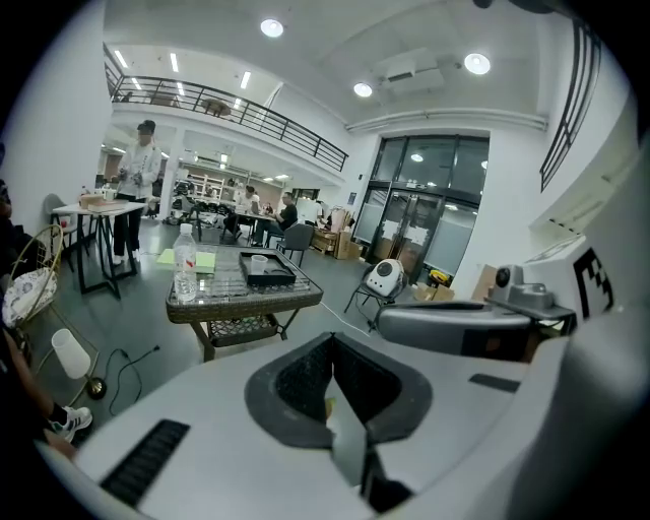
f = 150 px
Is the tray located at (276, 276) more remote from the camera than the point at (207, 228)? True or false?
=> false
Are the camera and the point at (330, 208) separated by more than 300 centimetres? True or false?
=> true
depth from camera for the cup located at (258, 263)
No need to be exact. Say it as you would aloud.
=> sixty-one centimetres
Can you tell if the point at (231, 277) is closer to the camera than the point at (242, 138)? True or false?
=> true
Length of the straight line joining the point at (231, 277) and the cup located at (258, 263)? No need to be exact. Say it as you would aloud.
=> fourteen centimetres
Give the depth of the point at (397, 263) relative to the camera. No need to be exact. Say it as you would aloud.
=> one hundred sixty-two centimetres
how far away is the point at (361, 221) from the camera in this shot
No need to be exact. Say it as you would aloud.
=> five hundred five centimetres
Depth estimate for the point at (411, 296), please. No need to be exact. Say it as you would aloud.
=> three hundred ten centimetres
